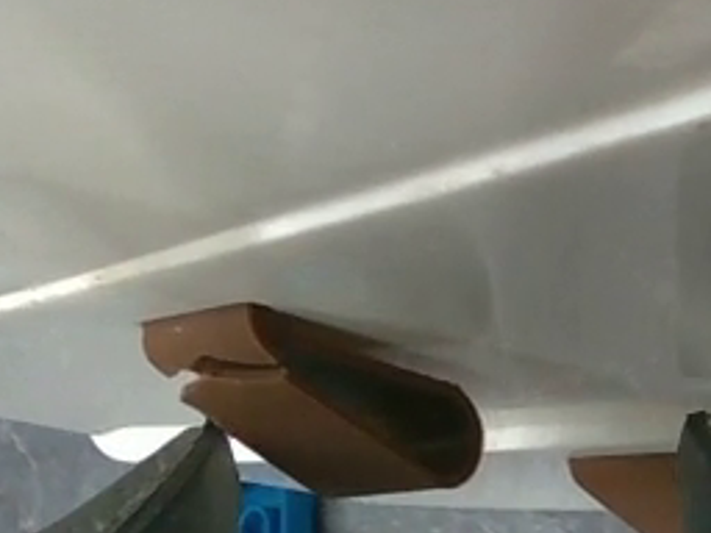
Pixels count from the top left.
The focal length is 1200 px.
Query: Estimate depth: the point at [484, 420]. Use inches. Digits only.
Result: 6.1
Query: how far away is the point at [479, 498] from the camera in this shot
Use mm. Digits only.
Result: 270
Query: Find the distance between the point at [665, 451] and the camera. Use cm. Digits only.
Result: 16.0
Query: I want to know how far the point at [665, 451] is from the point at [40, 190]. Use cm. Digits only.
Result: 9.8
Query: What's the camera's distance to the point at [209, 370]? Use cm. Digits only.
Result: 12.6
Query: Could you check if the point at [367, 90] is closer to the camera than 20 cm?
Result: yes
